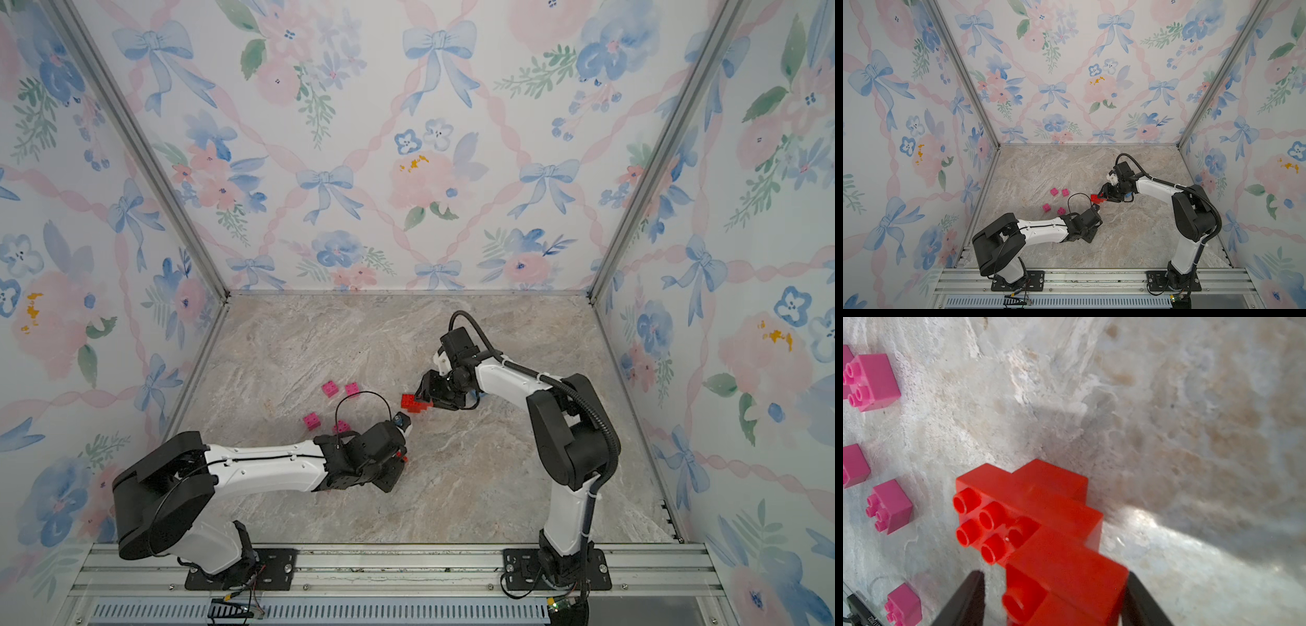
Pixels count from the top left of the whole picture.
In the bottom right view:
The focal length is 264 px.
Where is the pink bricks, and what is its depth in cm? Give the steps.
Position in the image: (889, 505)
Edge pixels: (875, 486), (901, 527)
Size in the image = sqrt((901 - 875)**2 + (527 - 486)**2) = 49 px
True size ~ 4.2 cm
Depth = focal length * true size / size in the image = 264 * 4.2 / 49 = 22.6 cm
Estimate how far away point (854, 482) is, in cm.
27.3
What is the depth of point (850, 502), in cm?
33.1
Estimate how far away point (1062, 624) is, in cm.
6.4
